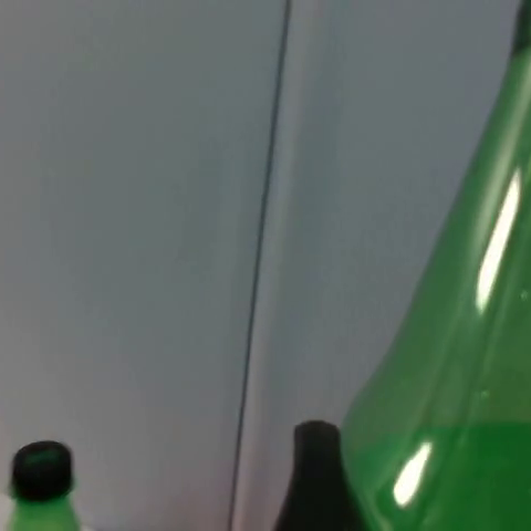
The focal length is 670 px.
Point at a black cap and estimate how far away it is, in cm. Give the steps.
Location: (41, 476)
Endpoints: (12, 471), (71, 471)
Span in the image = 71 - 12 = 59 px
True span ≈ 2.7 cm
Depth = focal length · true span / span in the image = 670 · 2.7 / 59 = 30.7 cm
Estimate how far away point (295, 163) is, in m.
0.442
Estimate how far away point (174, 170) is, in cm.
48.2
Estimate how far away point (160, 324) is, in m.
0.528
